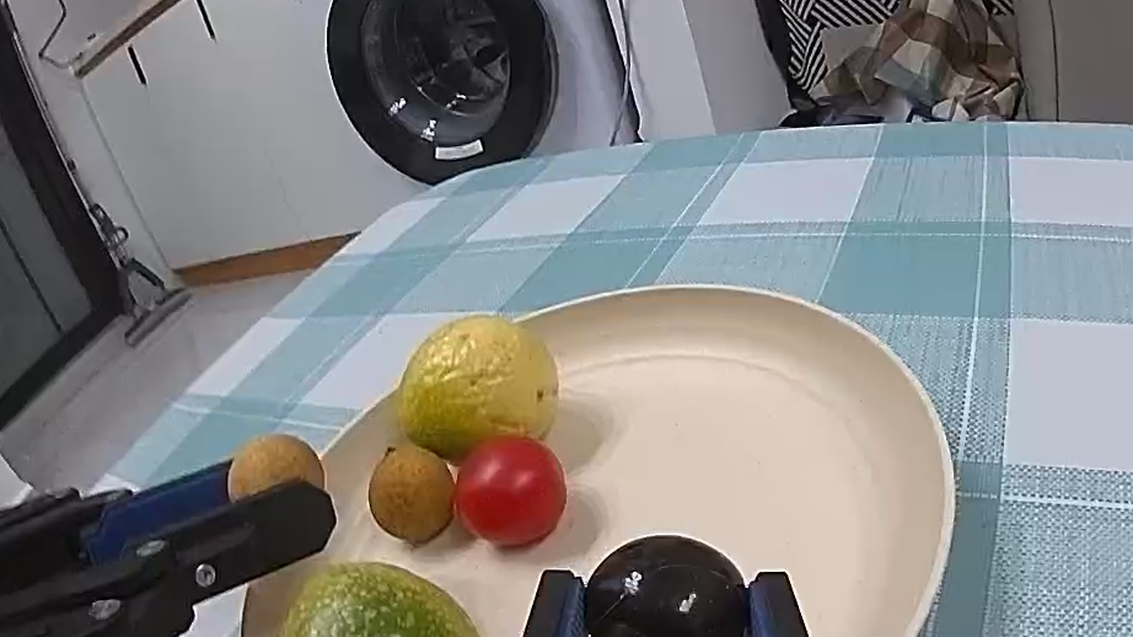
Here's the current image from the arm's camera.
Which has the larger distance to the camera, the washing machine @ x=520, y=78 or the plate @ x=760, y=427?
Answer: The washing machine is the farther one.
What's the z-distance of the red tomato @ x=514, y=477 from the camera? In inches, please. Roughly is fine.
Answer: Roughly 8 in.
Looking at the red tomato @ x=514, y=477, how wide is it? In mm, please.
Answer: 31 mm, roughly.
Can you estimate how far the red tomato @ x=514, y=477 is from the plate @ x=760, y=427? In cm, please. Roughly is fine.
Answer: ~7 cm
